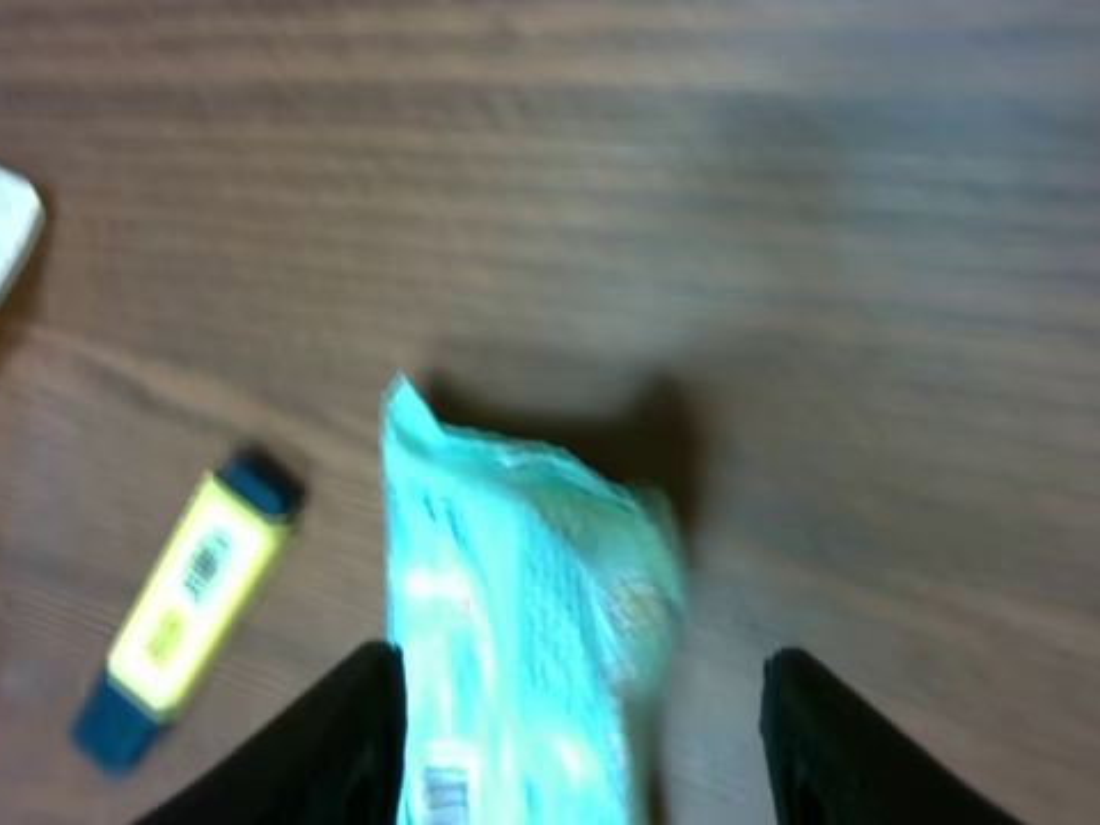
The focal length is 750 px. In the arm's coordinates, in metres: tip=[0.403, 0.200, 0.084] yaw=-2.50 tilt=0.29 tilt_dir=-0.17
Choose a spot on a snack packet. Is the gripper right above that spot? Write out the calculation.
Snack packet: pixel (535, 548)
Going straight down, the gripper lands at: (656, 507)
Error right in the picture: about -0.024 m
Error up in the picture: about -0.008 m
Picture right, in the arm's axes = (cos(yaw), sin(yaw)) = (cos(-2.50), sin(-2.50)) = (-0.801, -0.598)
Picture up, in the arm's axes = (-sin(yaw), cos(yaw)) = (0.598, -0.801)
Move = error right * picture right + error up * picture up = -0.024 * (-0.801, -0.598) + (-0.008) * (0.598, -0.801) = (0.014, 0.021) m
Goal = tip + move = (0.403, 0.200) + (0.014, 0.021) = (0.417, 0.221) m
Distance to move = sqrt(0.014^2 + 0.021^2) = 0.025 m
Lined up (within 0.02 m)? 0.025 >= 0.02, so no
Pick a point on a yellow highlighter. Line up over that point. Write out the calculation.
Yellow highlighter: pixel (244, 507)
Going straight down, the gripper lands at: (656, 507)
Error right in the picture: about -0.112 m
Error up in the picture: about -0.015 m
Picture right, in the arm's axes = (cos(yaw), sin(yaw)) = (cos(-2.50), sin(-2.50)) = (-0.801, -0.598)
Picture up, in the arm's axes = (-sin(yaw), cos(yaw)) = (0.598, -0.801)
Move = error right * picture right + error up * picture up = -0.112 * (-0.801, -0.598) + (-0.015) * (0.598, -0.801) = (0.081, 0.079) m
Goal = tip + move = (0.403, 0.200) + (0.081, 0.079) = (0.484, 0.279) m
Distance to move = sqrt(0.081^2 + 0.079^2) = 0.113 m
Lined up before the move (within 0.02 m)? 0.113 >= 0.02, so no
